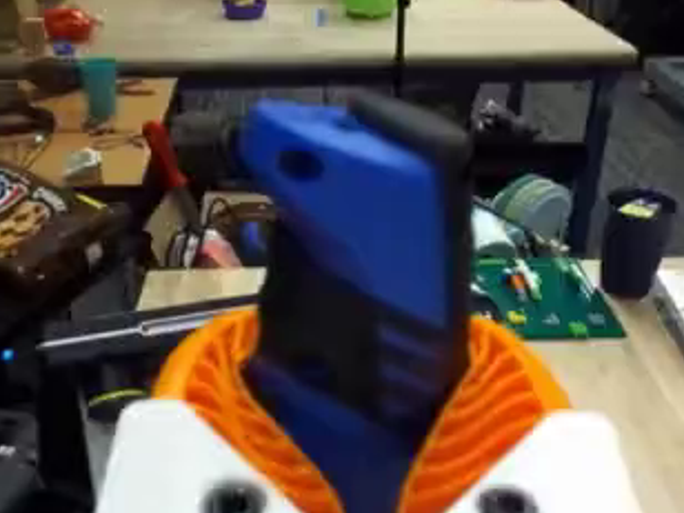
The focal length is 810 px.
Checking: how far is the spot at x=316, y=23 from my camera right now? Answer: 8.1 ft.
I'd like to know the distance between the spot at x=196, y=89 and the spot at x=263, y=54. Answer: 0.6 ft.
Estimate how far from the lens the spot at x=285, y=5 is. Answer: 8.7 ft.
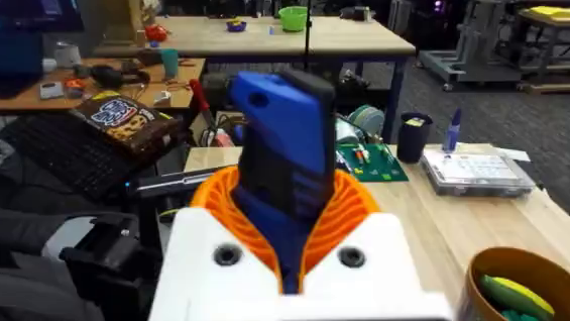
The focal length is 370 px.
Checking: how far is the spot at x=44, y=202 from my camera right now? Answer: 6.8 ft.
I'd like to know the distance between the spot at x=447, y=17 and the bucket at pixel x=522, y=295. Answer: 15.2 ft.
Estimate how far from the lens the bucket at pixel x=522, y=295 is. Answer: 1.5 ft.
